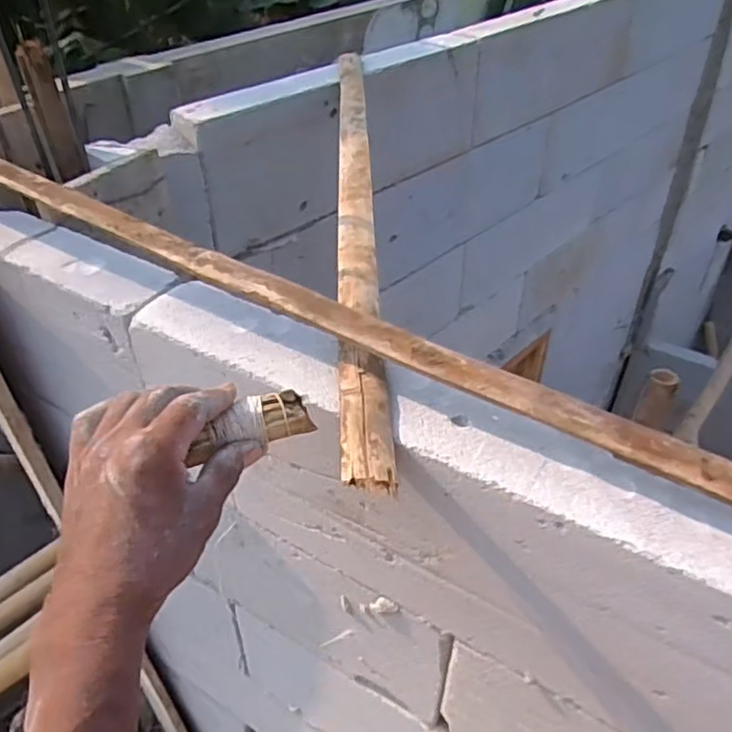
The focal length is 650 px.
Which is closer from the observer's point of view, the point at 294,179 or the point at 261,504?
the point at 261,504

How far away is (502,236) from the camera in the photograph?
1.64m

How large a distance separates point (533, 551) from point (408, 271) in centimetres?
100.5

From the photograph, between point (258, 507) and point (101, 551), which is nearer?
point (101, 551)

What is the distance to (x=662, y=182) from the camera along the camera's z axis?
8.148 ft

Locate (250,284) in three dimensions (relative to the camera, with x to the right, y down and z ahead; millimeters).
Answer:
(-90, -63, 503)

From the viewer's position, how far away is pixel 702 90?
7.727ft

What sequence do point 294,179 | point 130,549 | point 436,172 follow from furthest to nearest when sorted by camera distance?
1. point 436,172
2. point 294,179
3. point 130,549

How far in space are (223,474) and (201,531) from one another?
0.04 metres

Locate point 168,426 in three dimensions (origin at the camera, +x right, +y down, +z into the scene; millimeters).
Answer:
(-104, 32, 341)

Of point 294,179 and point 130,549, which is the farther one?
point 294,179

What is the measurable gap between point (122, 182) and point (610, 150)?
160.3cm

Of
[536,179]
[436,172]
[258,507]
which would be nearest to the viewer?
[258,507]

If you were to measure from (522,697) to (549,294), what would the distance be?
5.492 feet

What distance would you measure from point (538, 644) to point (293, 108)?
0.78 metres

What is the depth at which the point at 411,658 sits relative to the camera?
61.3cm

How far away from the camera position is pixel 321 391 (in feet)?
1.57

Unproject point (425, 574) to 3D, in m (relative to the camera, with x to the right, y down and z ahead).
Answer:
(0.047, 0.166, 0.517)

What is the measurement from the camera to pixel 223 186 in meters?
0.92

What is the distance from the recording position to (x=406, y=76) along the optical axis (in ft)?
3.79

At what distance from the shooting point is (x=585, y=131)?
1.73 meters

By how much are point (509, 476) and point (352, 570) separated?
0.23 m

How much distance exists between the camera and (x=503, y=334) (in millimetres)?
1900
